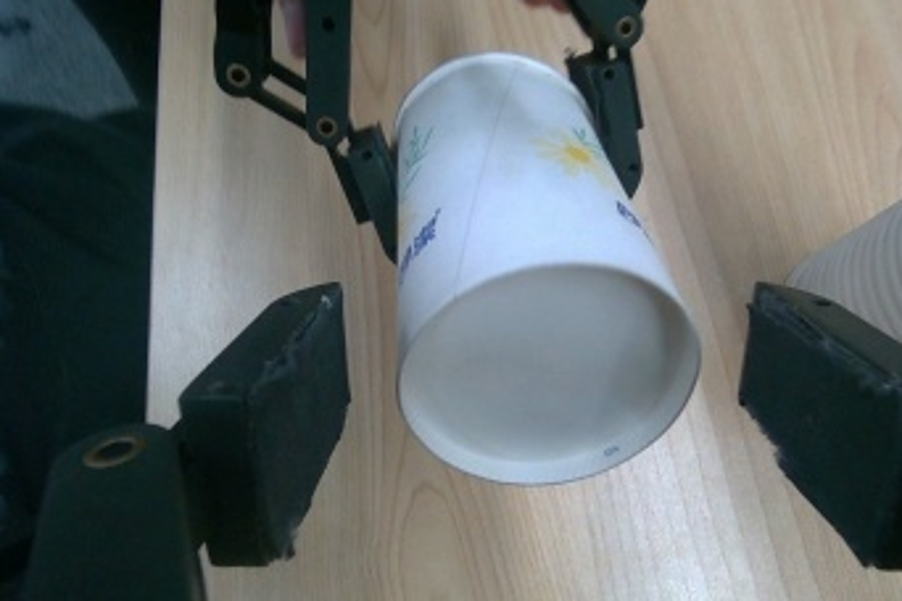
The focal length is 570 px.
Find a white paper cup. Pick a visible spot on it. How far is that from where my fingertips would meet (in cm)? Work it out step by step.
Where the fingertips would meet: pixel (539, 328), depth ≈ 11.2 cm
White paper cup: pixel (552, 351), depth ≈ 10.4 cm
Forward = object depth - fingertip depth = 10.4 - 11.2 = -0.8 cm
Right of the fingertips ≈ 0.2 cm
Down from the fingertips ≈ 0.4 cm
Total distance = sqrt(forward^2 + right^2 + down^2) = sqrt((-0.8)^2 + 0.2^2 + 0.4^2) = 0.9 cm
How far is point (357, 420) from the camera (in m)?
0.215
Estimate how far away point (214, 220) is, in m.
0.240
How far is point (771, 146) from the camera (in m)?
0.259
